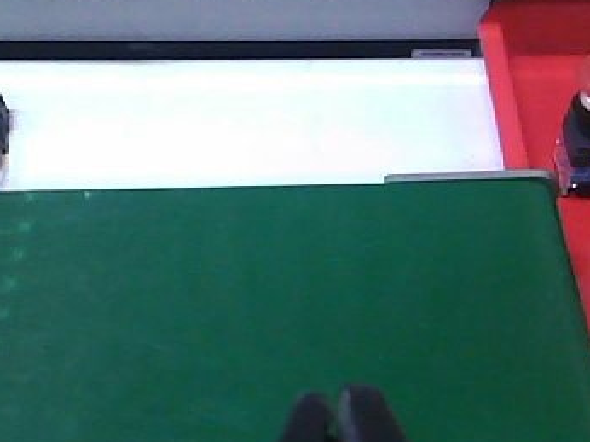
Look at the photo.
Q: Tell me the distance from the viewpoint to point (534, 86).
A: approx. 51.9 centimetres
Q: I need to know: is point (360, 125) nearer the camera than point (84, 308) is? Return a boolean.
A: false
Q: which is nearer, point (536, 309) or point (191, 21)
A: point (536, 309)
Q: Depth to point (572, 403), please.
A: approx. 30.7 centimetres
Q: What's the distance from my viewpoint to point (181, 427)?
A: approx. 30.9 centimetres
